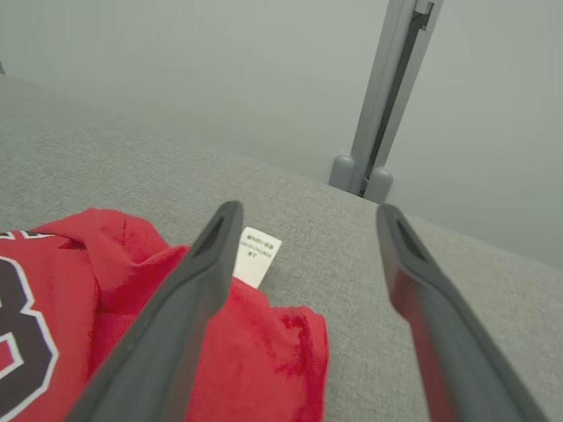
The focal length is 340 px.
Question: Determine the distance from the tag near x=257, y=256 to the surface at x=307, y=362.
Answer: Roughly 6.3 centimetres.

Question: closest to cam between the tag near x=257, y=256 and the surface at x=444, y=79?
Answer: Looks like the tag near x=257, y=256.

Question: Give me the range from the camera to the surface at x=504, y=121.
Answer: The camera is 43.8 centimetres from the surface at x=504, y=121.

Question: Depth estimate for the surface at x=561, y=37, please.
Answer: The camera is 35.6 centimetres from the surface at x=561, y=37.

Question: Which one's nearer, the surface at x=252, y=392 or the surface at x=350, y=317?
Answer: The surface at x=252, y=392 is the nearer one.

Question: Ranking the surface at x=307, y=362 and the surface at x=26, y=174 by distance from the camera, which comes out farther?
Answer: I'd go with the surface at x=26, y=174.

